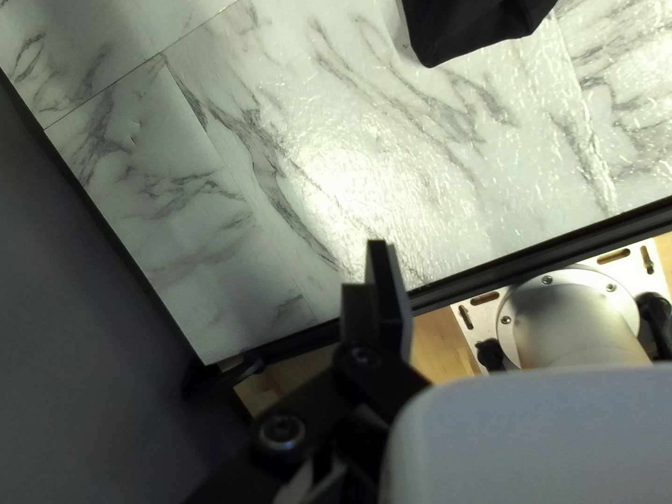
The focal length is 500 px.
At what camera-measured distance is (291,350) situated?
555 mm

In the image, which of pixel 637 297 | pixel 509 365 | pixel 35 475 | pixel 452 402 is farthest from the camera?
pixel 509 365

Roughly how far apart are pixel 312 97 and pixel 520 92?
17.5 centimetres

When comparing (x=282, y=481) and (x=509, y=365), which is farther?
(x=509, y=365)

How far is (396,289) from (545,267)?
40.2cm

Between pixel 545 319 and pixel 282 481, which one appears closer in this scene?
pixel 282 481

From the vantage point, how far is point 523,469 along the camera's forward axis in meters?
0.064

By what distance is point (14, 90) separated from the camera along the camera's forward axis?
0.500 meters

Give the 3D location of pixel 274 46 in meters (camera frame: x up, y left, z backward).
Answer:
(0.177, 0.054, -0.439)

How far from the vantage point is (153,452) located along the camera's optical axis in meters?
0.510

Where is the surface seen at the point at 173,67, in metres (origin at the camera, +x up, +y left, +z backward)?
(0.169, 0.149, -0.461)

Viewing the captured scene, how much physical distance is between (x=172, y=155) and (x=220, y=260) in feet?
0.386

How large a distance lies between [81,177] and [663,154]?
543 mm

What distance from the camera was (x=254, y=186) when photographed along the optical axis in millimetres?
495

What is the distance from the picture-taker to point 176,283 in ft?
1.826

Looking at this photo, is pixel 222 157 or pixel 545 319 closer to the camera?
pixel 545 319

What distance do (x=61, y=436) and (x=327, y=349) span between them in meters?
0.265

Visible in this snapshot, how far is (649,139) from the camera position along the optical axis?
0.417 metres

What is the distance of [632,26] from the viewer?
38.8 centimetres

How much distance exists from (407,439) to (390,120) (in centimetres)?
40.4

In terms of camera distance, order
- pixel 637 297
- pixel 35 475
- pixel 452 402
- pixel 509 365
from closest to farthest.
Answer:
pixel 452 402, pixel 35 475, pixel 637 297, pixel 509 365

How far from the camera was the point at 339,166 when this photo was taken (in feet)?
1.549

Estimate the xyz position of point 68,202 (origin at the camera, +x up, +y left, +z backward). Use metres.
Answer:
(0.053, 0.283, -0.528)
